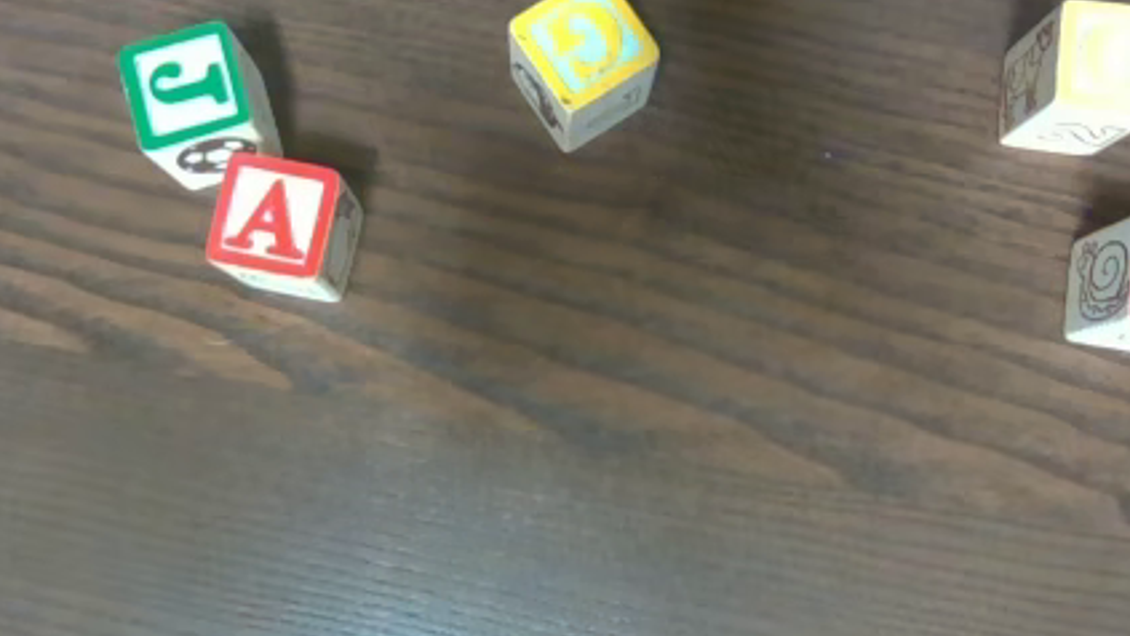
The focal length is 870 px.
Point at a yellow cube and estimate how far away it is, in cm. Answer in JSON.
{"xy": [1091, 62], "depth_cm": 22.7}
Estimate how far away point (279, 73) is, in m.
0.26
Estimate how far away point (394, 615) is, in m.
0.24
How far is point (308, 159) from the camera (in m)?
0.26
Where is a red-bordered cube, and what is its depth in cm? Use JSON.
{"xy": [284, 228], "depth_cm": 22.2}
